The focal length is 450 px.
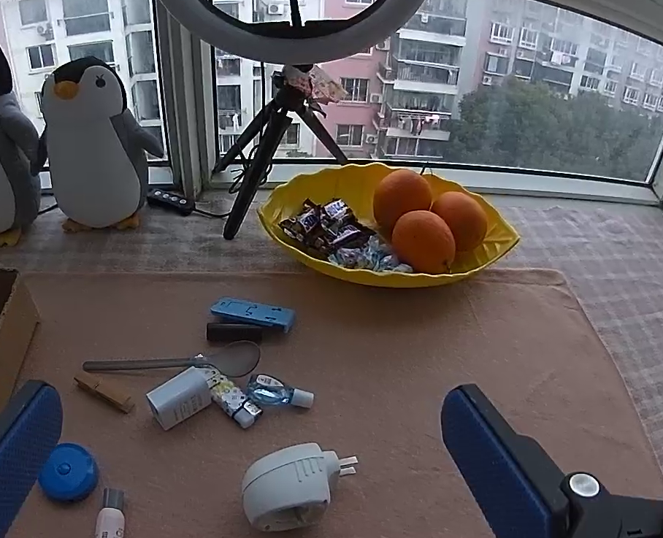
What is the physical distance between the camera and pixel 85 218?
500 millimetres

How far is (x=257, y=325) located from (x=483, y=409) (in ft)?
1.105

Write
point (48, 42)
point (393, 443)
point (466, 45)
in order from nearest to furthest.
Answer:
point (393, 443), point (48, 42), point (466, 45)

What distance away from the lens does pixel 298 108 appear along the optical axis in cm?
48.6

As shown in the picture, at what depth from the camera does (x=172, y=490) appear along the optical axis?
30.0cm

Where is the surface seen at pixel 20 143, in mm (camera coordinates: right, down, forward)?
(-374, -155, 441)

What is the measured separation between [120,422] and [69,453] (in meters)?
0.055

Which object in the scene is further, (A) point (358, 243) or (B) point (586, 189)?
(B) point (586, 189)

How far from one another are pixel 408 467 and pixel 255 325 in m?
0.191

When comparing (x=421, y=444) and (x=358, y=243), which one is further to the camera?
(x=358, y=243)

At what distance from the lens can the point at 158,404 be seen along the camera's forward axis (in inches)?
12.49

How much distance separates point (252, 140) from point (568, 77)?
0.518 meters

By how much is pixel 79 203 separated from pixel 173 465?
1.132ft

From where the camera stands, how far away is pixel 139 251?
0.500 m

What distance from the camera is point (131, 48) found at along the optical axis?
19.38 inches

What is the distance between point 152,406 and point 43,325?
177mm

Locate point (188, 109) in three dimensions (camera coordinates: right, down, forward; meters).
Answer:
(-0.171, -0.195, 0.507)

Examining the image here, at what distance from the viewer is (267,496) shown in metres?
0.263

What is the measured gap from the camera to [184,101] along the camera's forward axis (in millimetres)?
497

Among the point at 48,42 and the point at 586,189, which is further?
the point at 586,189

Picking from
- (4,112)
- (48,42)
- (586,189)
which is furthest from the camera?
(586,189)

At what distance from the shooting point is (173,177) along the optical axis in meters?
0.591

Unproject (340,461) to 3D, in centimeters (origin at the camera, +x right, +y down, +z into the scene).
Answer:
(1.1, 14.0, 31.0)
